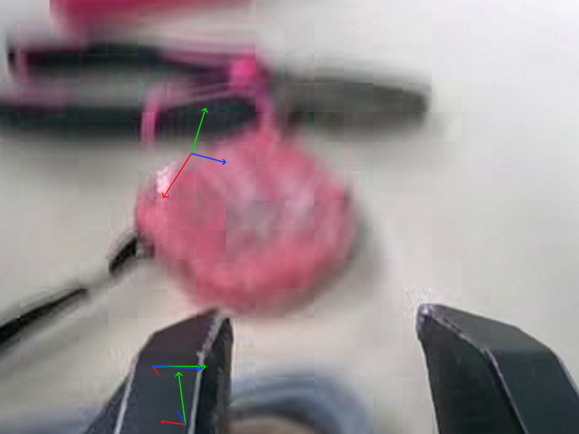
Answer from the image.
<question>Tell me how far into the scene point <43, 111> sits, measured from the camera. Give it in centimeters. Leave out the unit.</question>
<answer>23.5</answer>
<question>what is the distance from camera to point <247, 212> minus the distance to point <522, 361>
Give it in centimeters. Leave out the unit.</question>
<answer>12.9</answer>
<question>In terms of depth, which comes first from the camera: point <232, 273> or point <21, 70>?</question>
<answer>point <232, 273></answer>
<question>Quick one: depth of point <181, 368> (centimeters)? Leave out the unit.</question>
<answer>7.4</answer>
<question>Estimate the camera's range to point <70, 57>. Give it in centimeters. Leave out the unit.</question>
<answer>26.1</answer>
